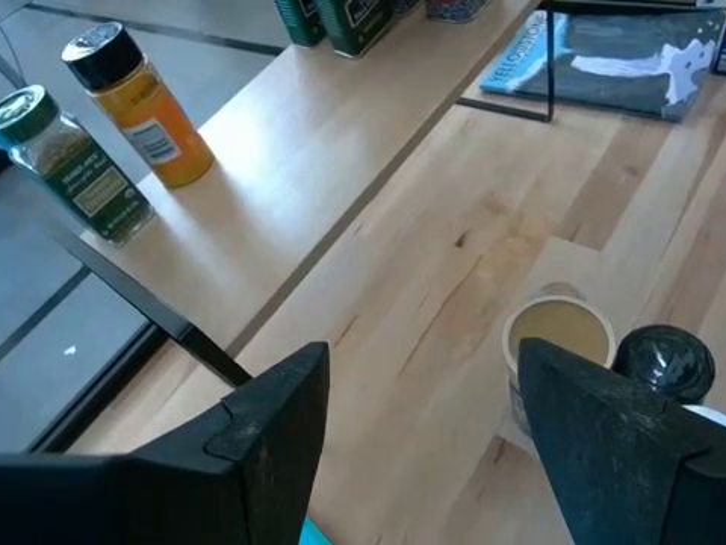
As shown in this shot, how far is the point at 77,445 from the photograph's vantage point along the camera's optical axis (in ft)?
1.479

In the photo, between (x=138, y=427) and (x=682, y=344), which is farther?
(x=138, y=427)

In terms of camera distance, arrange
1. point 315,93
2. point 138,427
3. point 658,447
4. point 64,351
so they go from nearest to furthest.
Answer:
1. point 658,447
2. point 315,93
3. point 138,427
4. point 64,351

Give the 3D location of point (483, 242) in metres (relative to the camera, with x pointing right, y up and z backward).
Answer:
(0.111, 0.027, -0.448)

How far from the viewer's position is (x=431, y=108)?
0.349 metres

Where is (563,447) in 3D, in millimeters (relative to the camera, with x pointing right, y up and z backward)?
(35, -30, -84)

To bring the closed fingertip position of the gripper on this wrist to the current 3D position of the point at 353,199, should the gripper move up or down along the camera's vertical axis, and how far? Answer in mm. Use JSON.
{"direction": "up", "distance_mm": 67}

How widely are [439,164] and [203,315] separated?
323 mm

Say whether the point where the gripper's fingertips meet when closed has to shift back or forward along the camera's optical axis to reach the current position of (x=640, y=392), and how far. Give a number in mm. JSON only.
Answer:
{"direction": "back", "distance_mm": 34}

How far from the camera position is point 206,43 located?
111.25 inches

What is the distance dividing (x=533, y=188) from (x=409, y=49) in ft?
0.574

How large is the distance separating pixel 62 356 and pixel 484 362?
5.646ft

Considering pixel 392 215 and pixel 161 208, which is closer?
pixel 161 208

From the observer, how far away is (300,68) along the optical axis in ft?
1.433

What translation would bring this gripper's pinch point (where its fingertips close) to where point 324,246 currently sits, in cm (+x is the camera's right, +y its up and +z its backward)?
(-3.7, 3.7, -20.2)

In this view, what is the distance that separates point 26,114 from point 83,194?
56mm

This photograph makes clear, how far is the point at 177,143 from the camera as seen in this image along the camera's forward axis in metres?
0.363

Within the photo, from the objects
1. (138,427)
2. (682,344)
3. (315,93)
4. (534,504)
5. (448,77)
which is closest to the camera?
(682,344)

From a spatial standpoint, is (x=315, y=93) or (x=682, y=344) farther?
(x=315, y=93)

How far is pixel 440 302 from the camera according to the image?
426mm

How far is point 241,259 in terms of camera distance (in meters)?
0.317

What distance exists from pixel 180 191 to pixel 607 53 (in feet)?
1.562

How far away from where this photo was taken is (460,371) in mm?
384

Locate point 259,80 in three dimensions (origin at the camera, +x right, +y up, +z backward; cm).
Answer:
(-9.4, 17.4, -44.7)

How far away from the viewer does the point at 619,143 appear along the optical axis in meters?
0.469

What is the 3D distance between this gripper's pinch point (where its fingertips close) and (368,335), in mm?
321

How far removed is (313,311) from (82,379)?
1443 millimetres
